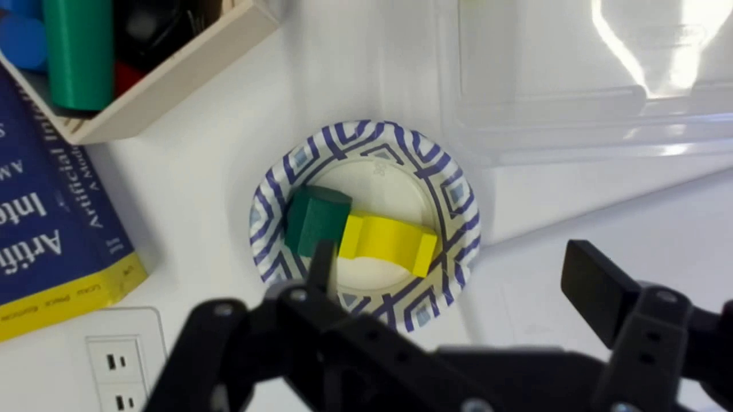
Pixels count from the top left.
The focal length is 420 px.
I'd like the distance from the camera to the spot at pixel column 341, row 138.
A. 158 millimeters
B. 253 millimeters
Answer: B
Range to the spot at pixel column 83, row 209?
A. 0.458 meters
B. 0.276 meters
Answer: B
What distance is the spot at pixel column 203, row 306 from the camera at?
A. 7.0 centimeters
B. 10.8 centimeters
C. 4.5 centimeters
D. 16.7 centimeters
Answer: B
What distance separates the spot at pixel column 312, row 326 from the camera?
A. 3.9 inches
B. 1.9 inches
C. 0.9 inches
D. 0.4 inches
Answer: A
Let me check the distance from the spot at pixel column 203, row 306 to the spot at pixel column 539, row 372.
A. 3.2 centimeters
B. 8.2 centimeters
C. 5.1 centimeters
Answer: B
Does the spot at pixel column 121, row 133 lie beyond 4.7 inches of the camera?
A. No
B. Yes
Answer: B
